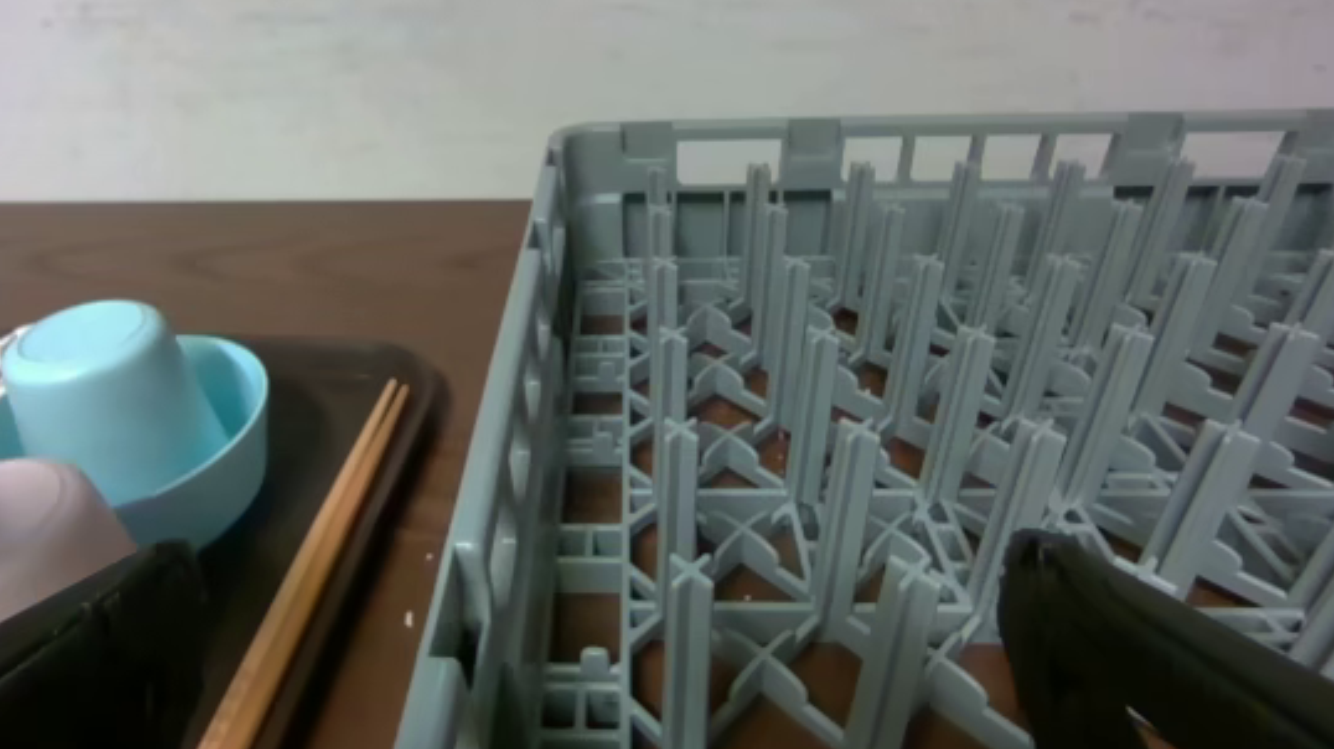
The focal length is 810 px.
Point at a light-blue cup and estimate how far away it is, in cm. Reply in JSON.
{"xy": [110, 405], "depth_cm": 29.1}
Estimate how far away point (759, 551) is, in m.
0.293
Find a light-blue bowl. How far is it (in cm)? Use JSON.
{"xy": [192, 509], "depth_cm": 30.7}
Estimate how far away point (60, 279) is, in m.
0.537
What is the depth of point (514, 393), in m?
0.243
